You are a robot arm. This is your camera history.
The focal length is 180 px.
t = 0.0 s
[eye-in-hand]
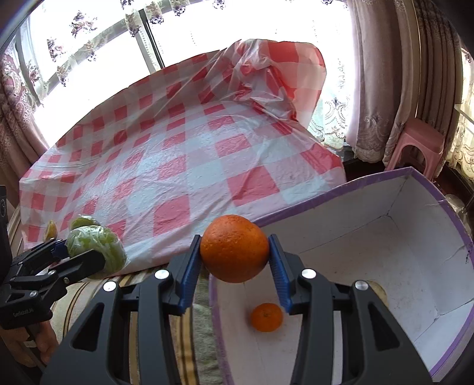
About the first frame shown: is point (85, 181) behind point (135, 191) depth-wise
Yes.
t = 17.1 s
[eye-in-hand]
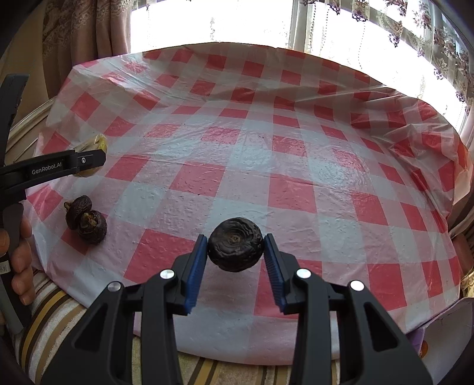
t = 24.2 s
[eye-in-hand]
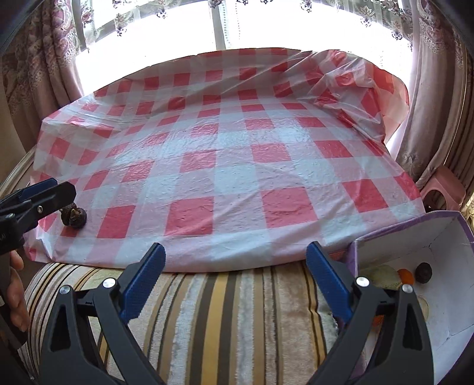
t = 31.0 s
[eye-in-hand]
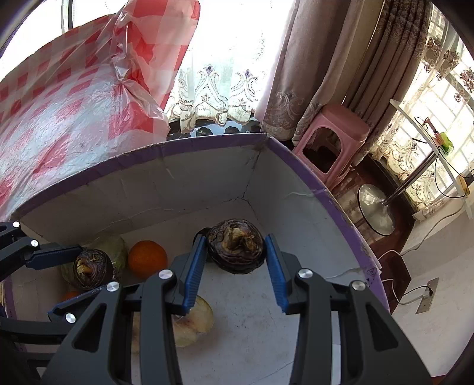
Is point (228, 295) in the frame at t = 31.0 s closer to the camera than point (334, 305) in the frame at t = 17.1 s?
No.
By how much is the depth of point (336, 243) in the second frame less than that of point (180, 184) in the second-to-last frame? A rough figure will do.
0.09 meters.
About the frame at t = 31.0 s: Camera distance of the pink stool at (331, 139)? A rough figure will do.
1.20 meters.
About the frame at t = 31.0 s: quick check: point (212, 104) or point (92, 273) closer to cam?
Point (92, 273).
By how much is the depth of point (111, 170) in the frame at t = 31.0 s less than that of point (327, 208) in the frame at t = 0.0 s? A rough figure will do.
0.07 meters.
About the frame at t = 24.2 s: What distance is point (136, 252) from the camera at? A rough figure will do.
0.17 meters.
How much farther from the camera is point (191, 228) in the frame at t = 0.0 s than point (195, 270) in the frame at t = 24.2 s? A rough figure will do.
0.05 meters.
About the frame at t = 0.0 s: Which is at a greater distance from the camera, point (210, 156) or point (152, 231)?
Point (210, 156).
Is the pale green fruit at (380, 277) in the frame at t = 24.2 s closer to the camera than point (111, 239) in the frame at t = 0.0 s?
No.
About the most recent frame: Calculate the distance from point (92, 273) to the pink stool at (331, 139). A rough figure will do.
1.46 meters.
